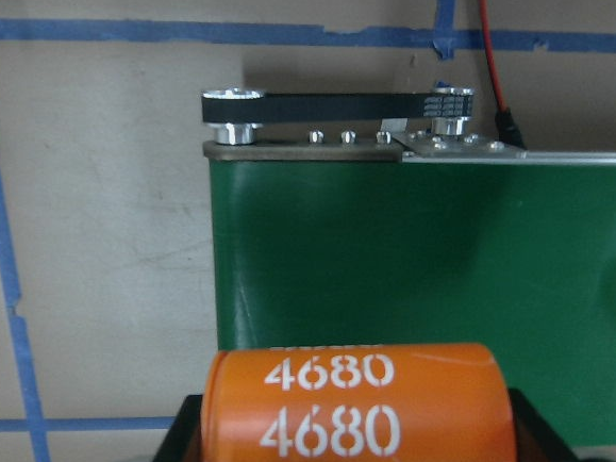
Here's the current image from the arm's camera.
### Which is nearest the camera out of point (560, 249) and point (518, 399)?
point (518, 399)

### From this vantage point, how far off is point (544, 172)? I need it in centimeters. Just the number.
21.0

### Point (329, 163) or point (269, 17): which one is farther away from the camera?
point (269, 17)

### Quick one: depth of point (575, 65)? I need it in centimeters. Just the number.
26.5

